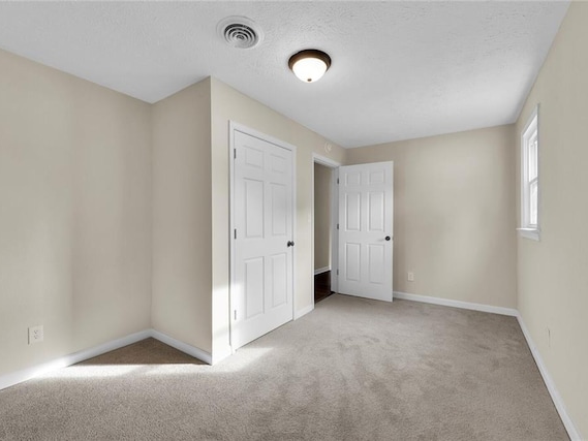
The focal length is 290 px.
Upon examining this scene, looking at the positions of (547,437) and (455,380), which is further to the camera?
(455,380)

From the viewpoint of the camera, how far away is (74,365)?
2407 mm

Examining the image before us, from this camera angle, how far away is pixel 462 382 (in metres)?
2.15

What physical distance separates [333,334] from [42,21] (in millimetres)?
3376

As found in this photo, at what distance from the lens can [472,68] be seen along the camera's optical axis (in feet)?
7.62

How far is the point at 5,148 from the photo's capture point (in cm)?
207

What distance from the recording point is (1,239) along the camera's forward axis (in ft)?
6.72

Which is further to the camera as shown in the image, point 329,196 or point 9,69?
point 329,196

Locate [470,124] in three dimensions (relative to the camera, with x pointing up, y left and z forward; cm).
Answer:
(121, -222, 367)

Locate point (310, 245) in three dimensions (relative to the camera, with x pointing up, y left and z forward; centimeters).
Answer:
(-33, -22, 391)

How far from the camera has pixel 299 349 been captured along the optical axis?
270cm

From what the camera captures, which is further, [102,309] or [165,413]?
[102,309]

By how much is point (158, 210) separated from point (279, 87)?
170cm

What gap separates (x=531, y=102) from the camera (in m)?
2.66

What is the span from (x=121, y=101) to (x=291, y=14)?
77.6 inches

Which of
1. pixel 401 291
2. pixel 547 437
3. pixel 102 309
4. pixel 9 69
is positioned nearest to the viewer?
pixel 547 437

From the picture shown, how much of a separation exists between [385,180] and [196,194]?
9.06ft

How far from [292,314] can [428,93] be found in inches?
109

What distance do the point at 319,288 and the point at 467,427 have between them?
3.42m

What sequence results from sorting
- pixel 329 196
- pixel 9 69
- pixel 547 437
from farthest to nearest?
pixel 329 196
pixel 9 69
pixel 547 437

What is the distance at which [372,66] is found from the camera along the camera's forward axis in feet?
7.51

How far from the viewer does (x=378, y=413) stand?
182cm

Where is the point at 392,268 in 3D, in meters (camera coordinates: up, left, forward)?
(-0.69, -1.42, 4.23)
